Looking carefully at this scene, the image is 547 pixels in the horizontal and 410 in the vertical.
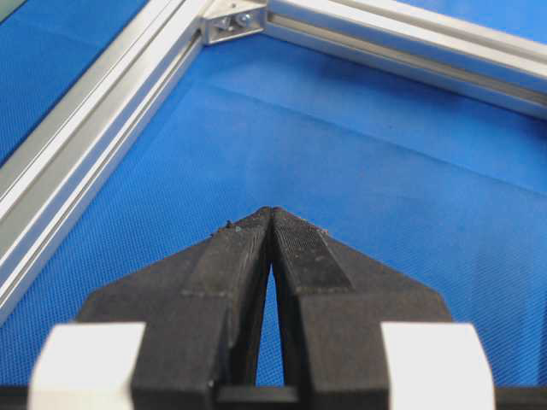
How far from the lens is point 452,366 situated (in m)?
0.063

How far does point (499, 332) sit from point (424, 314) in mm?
180

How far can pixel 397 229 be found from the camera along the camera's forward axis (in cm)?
25.6

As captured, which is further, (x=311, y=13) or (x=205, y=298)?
(x=311, y=13)

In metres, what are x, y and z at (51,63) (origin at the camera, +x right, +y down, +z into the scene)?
(-0.121, -0.079, 0.310)

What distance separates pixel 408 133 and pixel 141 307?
245mm

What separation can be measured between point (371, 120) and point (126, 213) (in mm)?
140

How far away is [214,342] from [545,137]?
28.9 cm

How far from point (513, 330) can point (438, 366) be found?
0.621ft

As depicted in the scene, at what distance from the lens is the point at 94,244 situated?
0.241m

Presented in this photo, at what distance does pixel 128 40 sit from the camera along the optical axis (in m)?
0.297

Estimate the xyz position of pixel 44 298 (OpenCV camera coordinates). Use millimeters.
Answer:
(-90, 40, 224)

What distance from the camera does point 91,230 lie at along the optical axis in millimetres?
245

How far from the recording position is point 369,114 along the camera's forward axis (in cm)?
30.2

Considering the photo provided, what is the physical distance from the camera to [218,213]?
255 millimetres

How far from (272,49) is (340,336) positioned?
0.283m

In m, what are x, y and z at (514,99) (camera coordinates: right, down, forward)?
(0.139, -0.057, 0.301)

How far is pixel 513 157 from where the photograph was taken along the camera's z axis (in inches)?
11.37

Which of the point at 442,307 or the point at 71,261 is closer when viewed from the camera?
the point at 442,307

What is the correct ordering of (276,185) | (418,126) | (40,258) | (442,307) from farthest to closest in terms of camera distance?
1. (418,126)
2. (276,185)
3. (40,258)
4. (442,307)

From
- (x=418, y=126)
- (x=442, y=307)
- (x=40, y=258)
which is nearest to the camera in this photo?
(x=442, y=307)

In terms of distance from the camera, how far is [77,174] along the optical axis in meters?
0.243

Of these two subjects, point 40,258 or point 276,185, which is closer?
point 40,258
